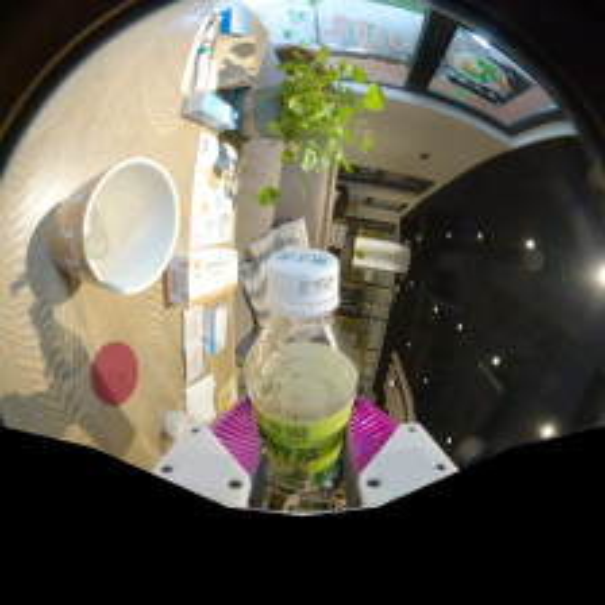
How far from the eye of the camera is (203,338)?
451mm

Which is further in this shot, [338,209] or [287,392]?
[338,209]

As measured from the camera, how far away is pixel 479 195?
213.5 centimetres

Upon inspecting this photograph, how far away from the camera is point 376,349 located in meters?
6.400

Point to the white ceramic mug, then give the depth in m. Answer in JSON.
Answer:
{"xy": [125, 222], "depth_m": 0.148}

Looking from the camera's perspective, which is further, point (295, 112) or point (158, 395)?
point (158, 395)

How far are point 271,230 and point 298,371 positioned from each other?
128.4 cm

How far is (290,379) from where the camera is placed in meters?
0.087

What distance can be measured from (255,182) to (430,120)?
1597 mm

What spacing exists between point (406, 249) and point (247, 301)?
15.146 feet

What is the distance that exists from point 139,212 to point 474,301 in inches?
133.08

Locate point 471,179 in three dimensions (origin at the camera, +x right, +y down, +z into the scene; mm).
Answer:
(2211, -1608, 2177)

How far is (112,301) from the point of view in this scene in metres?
0.214

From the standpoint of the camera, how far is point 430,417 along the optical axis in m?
3.232

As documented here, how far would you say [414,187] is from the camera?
3650 mm

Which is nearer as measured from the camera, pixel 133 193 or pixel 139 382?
pixel 133 193

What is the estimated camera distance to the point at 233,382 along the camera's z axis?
644mm

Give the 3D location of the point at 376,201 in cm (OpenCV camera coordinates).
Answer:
(178.2, -245.3, 523.1)
